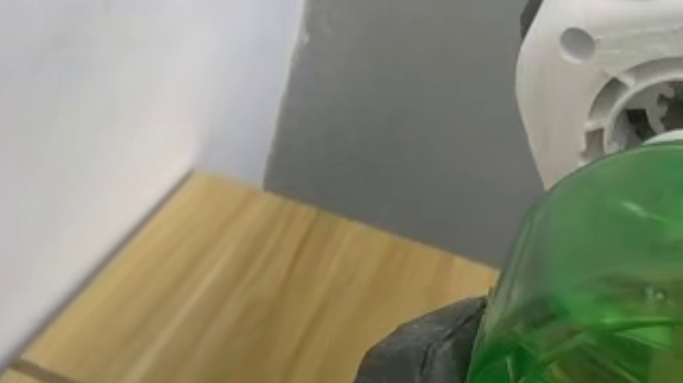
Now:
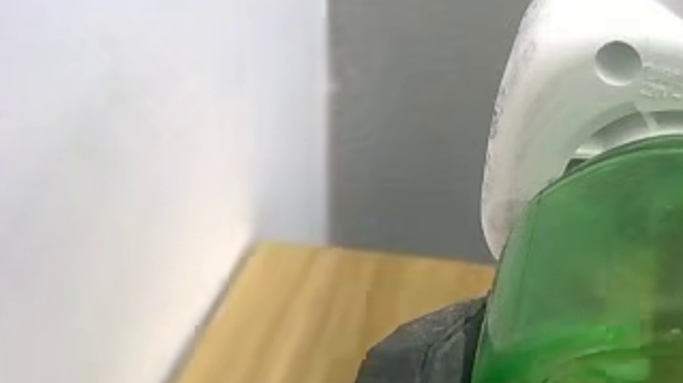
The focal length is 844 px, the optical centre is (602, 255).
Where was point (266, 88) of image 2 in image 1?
[241, 25]
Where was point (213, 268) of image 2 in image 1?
[149, 186]
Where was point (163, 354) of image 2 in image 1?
[83, 257]
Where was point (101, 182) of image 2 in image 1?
[66, 77]
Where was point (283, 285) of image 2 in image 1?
[215, 218]
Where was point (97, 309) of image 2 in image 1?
[32, 197]
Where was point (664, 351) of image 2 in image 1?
moved
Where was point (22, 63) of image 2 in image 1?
out of view
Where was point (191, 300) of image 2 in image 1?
[122, 212]
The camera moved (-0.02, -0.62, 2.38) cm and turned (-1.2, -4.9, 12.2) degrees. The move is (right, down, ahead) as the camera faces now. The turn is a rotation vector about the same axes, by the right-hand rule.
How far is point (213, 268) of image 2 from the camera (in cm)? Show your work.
Same point in image 1: (149, 186)
Lens distortion: small
With the camera's turn undone = (149, 186) rotated by (1.2, 4.9, -12.2) degrees = (231, 257)
Parallax in x = 231 - 213 = 18 px
Pixels from centre = 231 - 602 = -371 px
Depth = (focal length × move right - pixels from centre × move ahead) / parallax = (844 × (-0.02) - (-371) × 2.38) / 18 = (-16.88 - (-882.98)) / 18 = 866.1 / 18 = 48.1 cm
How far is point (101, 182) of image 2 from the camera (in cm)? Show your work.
Same point in image 1: (66, 77)
Lens distortion: too large to triangulate
Depth by eye ≈ 34.1 cm
